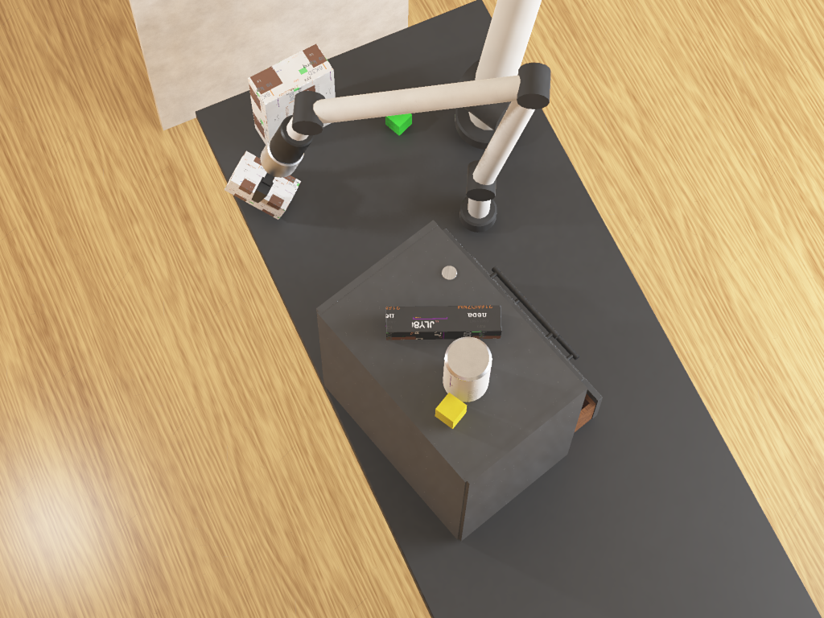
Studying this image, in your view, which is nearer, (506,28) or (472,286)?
(472,286)

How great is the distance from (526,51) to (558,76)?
10.1 centimetres

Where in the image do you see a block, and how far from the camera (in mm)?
(451,410), 2857 mm

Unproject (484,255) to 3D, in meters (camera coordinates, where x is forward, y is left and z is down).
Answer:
(3.390, -0.137, -0.101)

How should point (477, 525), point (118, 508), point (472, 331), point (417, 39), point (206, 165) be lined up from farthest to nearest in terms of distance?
point (206, 165), point (118, 508), point (417, 39), point (477, 525), point (472, 331)

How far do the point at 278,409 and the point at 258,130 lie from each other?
78.3 cm

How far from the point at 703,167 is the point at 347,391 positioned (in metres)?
1.43

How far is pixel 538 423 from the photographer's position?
2.89 meters

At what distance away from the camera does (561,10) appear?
4397 millimetres

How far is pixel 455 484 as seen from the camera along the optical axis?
291.6cm

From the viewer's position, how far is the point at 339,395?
3.23m

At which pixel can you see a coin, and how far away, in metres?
(449, 273), 2.982 metres

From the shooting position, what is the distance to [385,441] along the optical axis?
3.15 metres

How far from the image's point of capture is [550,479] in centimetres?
322.8

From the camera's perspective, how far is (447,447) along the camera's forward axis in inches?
113.04

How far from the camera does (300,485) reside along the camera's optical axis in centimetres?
394.0

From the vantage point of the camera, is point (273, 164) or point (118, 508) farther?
point (118, 508)

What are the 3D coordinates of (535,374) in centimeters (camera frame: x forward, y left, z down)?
(291.9, -20.1, 10.7)

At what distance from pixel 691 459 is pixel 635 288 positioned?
34.4cm
